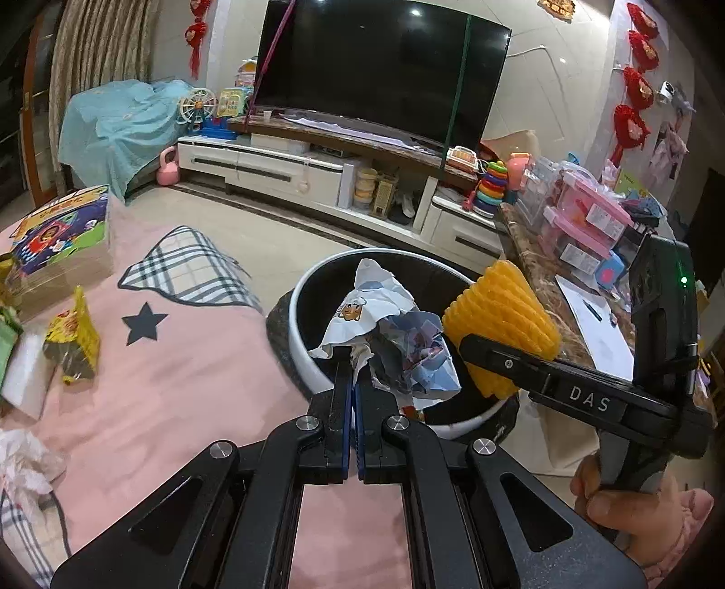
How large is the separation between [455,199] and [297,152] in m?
0.749

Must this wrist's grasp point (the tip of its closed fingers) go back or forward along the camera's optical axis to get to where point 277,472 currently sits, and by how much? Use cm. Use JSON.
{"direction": "back", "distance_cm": 7.4}

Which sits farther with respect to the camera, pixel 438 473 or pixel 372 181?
pixel 372 181

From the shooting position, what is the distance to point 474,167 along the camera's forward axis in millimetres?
976

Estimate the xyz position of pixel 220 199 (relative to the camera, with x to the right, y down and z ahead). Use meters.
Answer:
(-0.715, -0.550, 1.374)

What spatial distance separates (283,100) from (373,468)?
1554 millimetres

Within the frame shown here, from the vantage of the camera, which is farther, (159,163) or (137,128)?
(159,163)

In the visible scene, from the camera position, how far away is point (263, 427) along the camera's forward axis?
0.159 meters

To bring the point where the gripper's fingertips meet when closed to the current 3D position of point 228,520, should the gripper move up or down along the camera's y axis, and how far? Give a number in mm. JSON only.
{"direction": "down", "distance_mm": 19}

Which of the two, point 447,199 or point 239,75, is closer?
point 447,199

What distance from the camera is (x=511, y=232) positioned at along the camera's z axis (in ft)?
2.017

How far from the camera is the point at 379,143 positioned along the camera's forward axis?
1067 mm

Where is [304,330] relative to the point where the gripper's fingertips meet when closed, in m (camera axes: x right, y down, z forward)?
(-0.033, -0.011, 0.078)

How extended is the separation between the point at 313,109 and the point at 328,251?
0.744 m

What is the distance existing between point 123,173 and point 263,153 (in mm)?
877

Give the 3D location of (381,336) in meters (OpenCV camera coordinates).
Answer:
(0.014, 0.017, 0.122)

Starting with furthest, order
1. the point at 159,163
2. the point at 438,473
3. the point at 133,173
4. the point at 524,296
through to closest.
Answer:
the point at 159,163 → the point at 133,173 → the point at 524,296 → the point at 438,473

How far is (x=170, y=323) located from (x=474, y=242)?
1.117 metres

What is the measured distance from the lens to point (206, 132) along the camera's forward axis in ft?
4.261

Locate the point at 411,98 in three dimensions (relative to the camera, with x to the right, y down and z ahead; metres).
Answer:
(0.270, -0.863, 0.959)

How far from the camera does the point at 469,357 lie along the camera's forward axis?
156mm

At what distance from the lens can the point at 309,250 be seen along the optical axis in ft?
3.811

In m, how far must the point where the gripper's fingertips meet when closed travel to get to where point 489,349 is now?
0.081

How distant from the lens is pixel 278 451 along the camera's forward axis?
0.210 ft

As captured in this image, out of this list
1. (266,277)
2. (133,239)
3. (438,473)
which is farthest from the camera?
(266,277)

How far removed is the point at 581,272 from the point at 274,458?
0.712 meters

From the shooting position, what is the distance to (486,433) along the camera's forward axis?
16.0 cm
